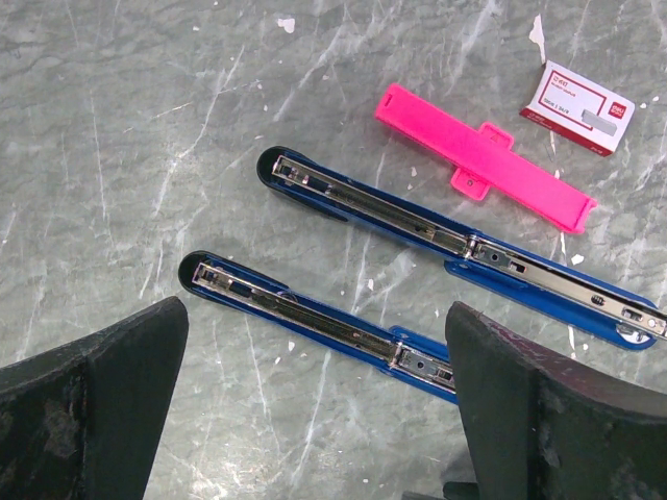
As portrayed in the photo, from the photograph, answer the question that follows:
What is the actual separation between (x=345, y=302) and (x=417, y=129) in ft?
0.402

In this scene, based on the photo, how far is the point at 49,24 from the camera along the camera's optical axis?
308 millimetres

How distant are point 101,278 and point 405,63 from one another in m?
0.255

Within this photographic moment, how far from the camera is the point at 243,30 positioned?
31.2 cm

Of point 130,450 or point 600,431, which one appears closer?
point 600,431

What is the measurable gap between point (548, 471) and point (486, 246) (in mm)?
217

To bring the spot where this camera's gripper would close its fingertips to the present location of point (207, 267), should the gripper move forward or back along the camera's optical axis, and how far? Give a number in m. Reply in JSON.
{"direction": "forward", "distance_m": 0.136}

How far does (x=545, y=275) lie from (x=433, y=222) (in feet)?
0.258

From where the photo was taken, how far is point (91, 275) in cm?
29.9

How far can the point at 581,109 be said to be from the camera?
30.5 cm

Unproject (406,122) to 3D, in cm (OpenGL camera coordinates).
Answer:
(4.7, 8.2, -28.9)

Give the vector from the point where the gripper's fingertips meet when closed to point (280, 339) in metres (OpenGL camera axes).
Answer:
(-0.029, -0.041, -0.151)

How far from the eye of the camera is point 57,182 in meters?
0.302

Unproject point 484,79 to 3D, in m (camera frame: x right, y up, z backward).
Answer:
(0.106, 0.120, -0.315)

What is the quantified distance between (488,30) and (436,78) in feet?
0.172

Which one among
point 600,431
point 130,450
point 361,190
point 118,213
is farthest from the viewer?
point 118,213

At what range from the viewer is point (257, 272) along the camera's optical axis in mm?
292

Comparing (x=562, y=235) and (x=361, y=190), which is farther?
(x=562, y=235)

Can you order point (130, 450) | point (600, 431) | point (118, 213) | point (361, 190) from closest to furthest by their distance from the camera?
point (600, 431), point (130, 450), point (361, 190), point (118, 213)

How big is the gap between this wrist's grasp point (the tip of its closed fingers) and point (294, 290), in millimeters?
153

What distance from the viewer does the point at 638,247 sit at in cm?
31.1

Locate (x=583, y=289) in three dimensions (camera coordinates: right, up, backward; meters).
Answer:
(0.158, -0.025, -0.282)

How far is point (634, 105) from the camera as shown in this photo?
0.318m

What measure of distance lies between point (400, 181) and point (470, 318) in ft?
0.642

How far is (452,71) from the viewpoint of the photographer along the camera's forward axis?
0.315m

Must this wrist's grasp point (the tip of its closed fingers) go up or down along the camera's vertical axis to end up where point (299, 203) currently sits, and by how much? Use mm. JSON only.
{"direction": "up", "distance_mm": 50}
